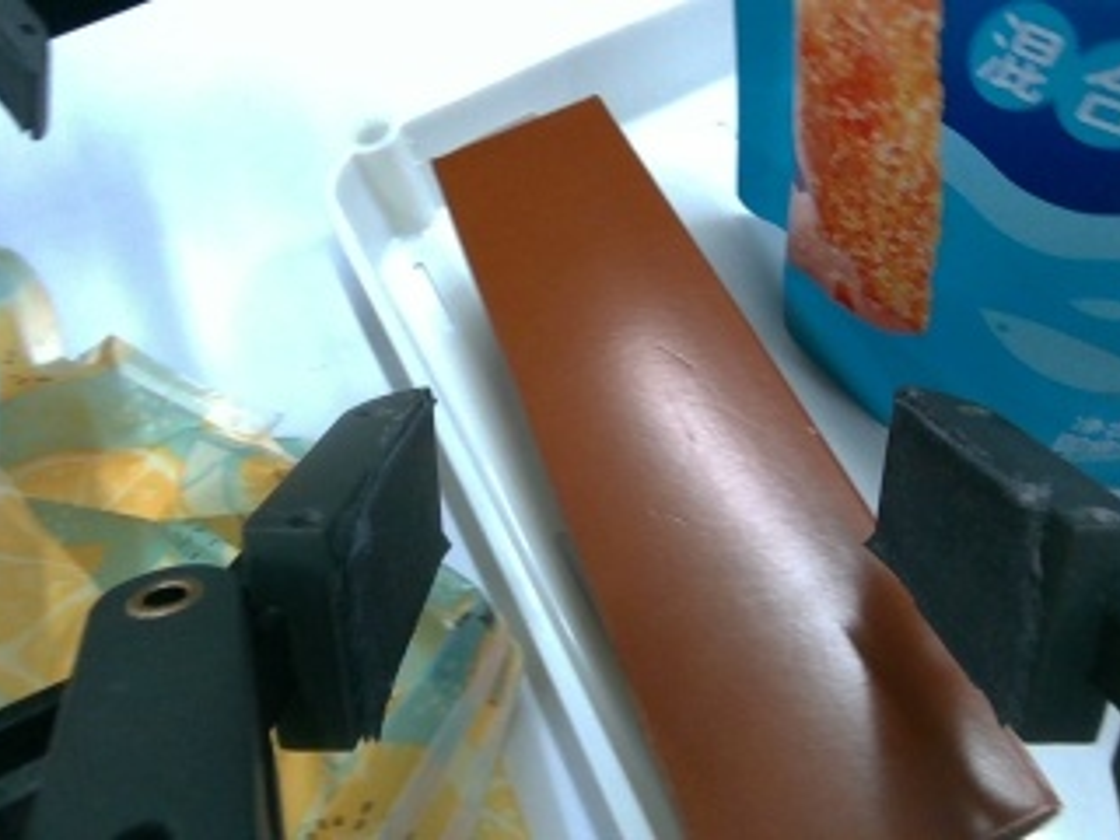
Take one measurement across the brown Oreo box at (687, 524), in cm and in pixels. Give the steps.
Real size ≈ 5.0 cm
Endpoints: (588, 589), (820, 439)
Size in the image = √((820 - 588)² + (589 - 439)²) = 276 px
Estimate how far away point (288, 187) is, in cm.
29.7
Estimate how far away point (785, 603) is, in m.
0.124
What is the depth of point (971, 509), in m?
0.082
